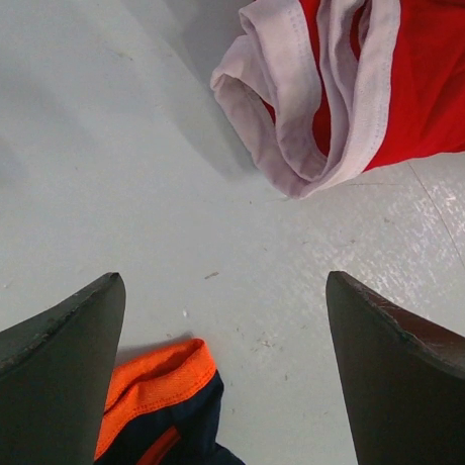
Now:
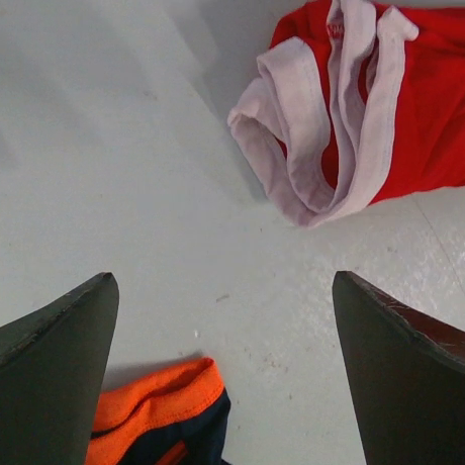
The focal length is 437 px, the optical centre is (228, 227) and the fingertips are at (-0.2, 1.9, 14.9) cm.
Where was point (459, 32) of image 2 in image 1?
out of view
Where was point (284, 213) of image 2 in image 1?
[274, 183]
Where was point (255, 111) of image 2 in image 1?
[239, 71]
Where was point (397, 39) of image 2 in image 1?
out of view
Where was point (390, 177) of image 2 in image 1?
[386, 141]
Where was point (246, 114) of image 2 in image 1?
[230, 75]
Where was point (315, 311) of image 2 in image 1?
[309, 287]
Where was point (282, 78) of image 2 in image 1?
[268, 32]
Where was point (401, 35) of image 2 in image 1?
out of view
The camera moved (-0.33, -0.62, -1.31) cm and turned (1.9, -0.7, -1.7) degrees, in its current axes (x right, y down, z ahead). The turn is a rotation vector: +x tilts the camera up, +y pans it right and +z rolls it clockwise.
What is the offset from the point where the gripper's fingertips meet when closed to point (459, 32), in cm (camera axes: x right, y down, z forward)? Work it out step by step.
Match in image 1: out of view, so can't triangulate
Estimated depth ≈ 20.6 cm
Right of the camera ≈ 11.0 cm
Down from the camera ≈ -9.3 cm
Offset = (right, down, depth) - fingertips = (11.0, -9.3, 20.6) - (-0.2, 1.9, 14.9) = (11.2, -11.2, 5.7) cm
Would the fingertips close on that exact spot? no
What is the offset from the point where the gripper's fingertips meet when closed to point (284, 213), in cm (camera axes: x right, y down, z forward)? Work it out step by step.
Match in image 1: (274, 183)
Lens distortion: small
Corrected for the turn = (274, 183) rotated by (-1.9, 0.7, 1.7) degrees = (280, 199)
Shift in y = 199 - 213 = -14 px
Pixels from centre = 199 - 227 = -28 px
Depth = (focal length · move down - pixels from centre · move ahead) / shift = (437 · (-0.62) - (-28) · (-1.31)) / (-14) = (-270.94 - 36.68) / (-14) = -307.62 / (-14) = 22.0 cm
Right of the camera = (x - centre x) · depth / focal length = (284 - 228) · 22.0 / 437 = 2.8 cm
Down from the camera = (y - centre y) · depth / focal length = (213 - 227) · 22.0 / 437 = -0.7 cm
Offset = (right, down, depth) - fingertips = (2.8, -0.7, 22.0) - (-0.2, 1.9, 14.9) = (3.0, -2.6, 7.1) cm
Would the fingertips close on that exact spot? no
